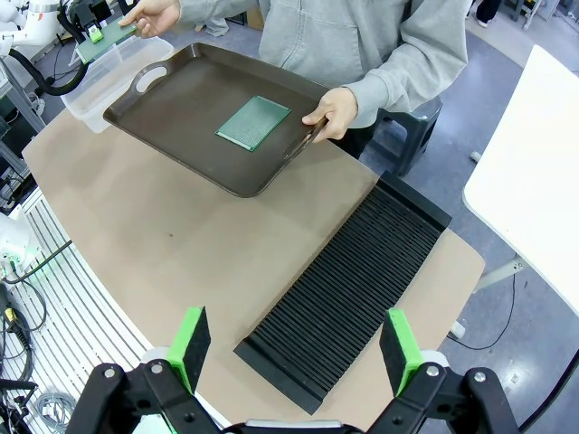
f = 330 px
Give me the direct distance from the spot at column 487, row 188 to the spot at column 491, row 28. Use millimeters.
3121
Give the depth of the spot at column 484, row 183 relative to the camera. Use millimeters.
726
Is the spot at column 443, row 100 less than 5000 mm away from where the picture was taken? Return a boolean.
True
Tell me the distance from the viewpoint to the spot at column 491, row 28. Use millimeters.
2526
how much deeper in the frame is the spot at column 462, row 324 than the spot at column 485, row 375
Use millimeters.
1356
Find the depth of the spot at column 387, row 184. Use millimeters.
678
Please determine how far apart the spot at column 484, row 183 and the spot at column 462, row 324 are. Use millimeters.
1014
